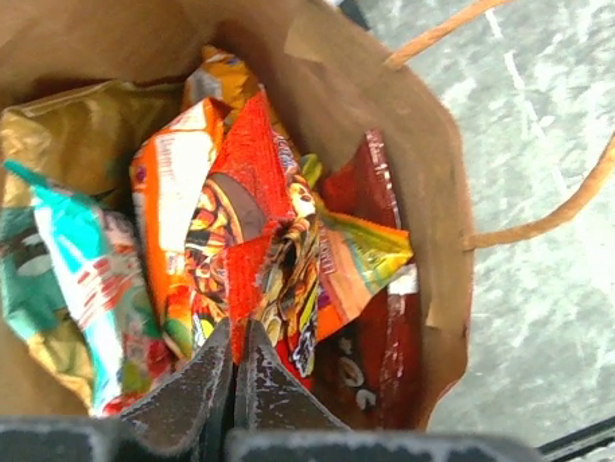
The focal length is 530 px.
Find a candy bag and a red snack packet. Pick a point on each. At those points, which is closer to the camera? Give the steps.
Candy bag: at (92, 244), depth ≈ 26.0 cm
Red snack packet: at (253, 263), depth ≈ 14.3 cm
Compare the depths: 14.3 < 26.0
Closer: red snack packet
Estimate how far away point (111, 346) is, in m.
0.259
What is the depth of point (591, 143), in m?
0.427
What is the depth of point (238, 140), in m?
0.174
